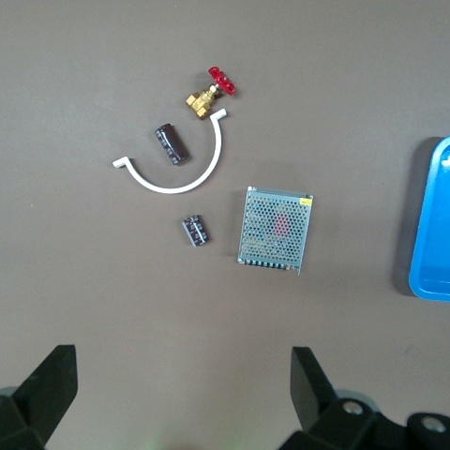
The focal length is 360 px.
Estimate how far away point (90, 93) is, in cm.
58.7
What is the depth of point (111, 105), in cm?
58.9
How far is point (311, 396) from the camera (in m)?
0.118
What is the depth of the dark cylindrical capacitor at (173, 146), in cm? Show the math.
True size ≈ 6.4 cm
Edge pixels: (161, 126), (182, 161)
Size in the image = sqrt((182 - 161)^2 + (161 - 126)^2) = 41 px
Distance = focal length * true size / size in the image = 360 * 6.4 / 41 = 56.2 cm
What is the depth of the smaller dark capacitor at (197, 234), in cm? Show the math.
True size ≈ 4.8 cm
Edge pixels: (189, 218), (202, 244)
Size in the image = sqrt((202 - 189)^2 + (244 - 218)^2) = 29 px
Distance = focal length * true size / size in the image = 360 * 4.8 / 29 = 59.6 cm
